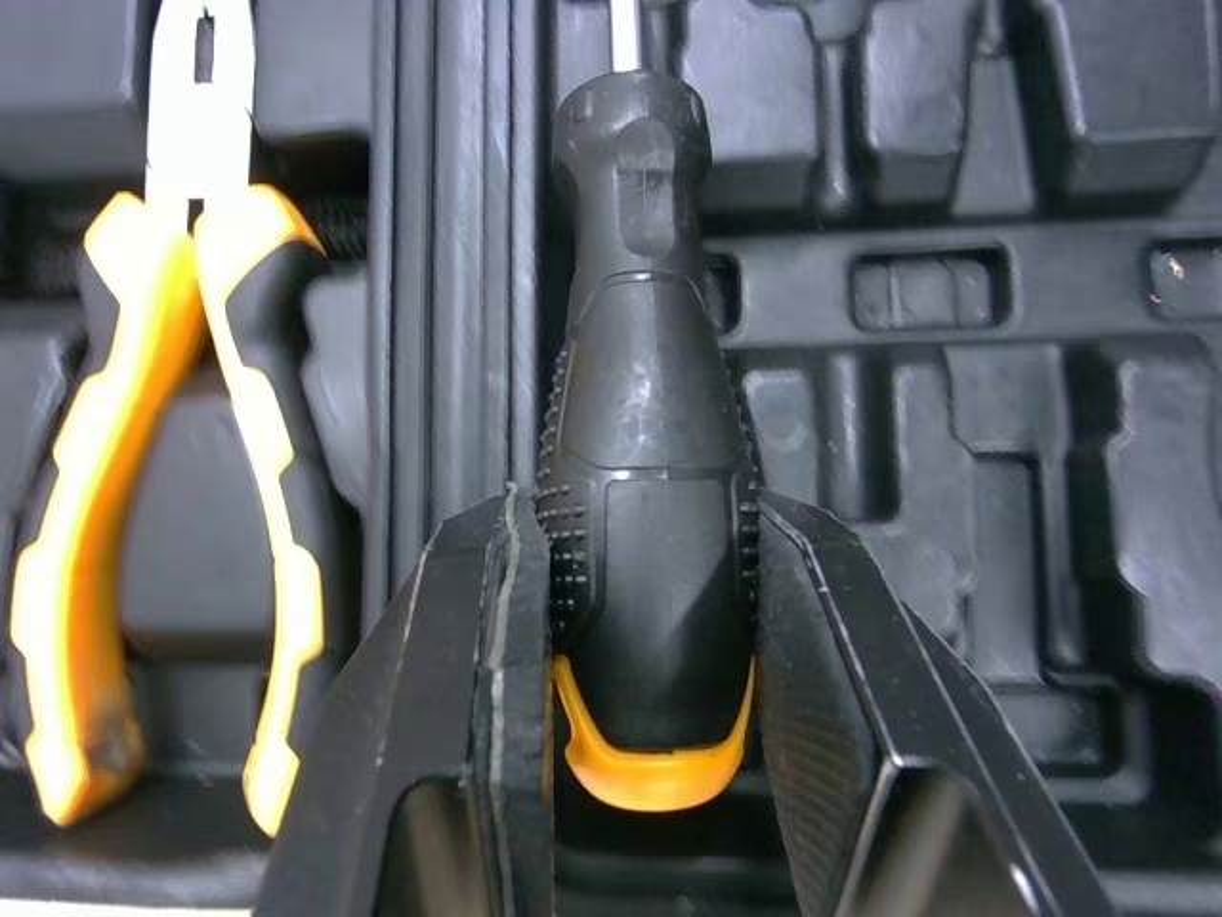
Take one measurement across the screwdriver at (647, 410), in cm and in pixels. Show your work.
Real span ≈ 9.4 cm
Opposite edges: (647, 69), (647, 810)
Span in the image = 810 − 69 = 741 px
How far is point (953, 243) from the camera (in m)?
0.12
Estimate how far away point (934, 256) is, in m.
0.12
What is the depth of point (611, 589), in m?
0.08
